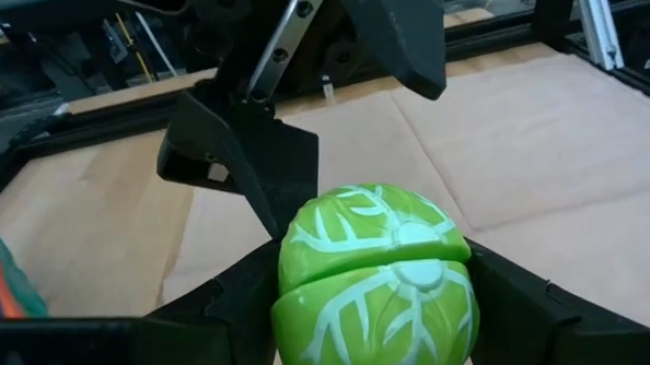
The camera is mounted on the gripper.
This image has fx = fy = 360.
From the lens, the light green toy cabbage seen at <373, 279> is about 7 cm away.
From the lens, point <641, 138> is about 29 cm away.
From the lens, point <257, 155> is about 12 cm away.
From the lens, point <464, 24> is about 51 cm away.
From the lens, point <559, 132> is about 32 cm away.
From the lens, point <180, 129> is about 15 cm away.
